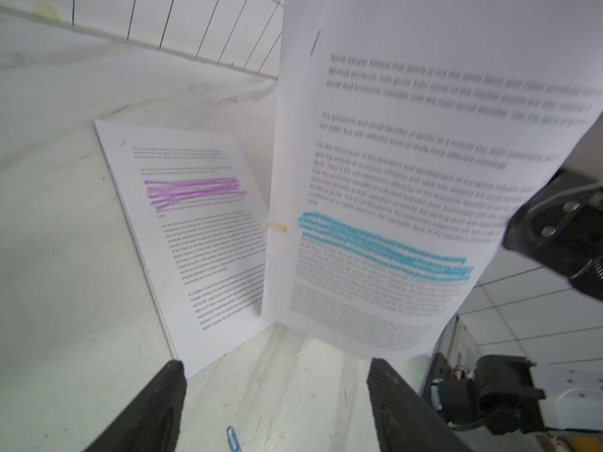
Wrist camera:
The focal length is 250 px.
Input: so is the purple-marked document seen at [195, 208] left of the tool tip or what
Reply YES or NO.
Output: YES.
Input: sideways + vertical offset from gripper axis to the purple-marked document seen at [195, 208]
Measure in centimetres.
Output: 10.0 cm left / 4.4 cm down.
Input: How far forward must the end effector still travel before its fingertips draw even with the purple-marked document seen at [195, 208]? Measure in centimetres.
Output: 25.3 cm.
